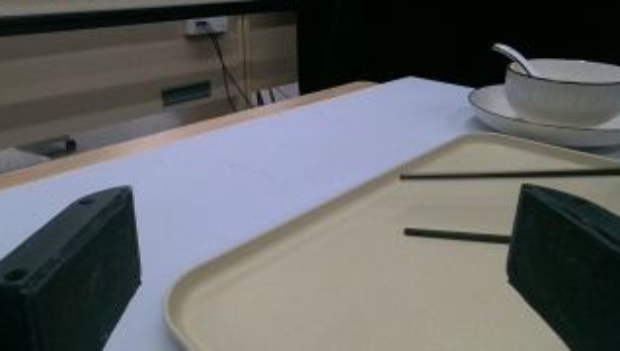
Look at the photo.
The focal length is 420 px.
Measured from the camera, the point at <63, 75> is 1.2m away.
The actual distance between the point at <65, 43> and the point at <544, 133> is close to 1.3m.
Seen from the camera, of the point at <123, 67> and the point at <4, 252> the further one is the point at <123, 67>.
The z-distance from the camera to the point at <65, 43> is 1.2m.
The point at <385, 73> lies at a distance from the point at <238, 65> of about 0.7m.
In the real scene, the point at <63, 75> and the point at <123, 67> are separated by 0.2m, point to point.
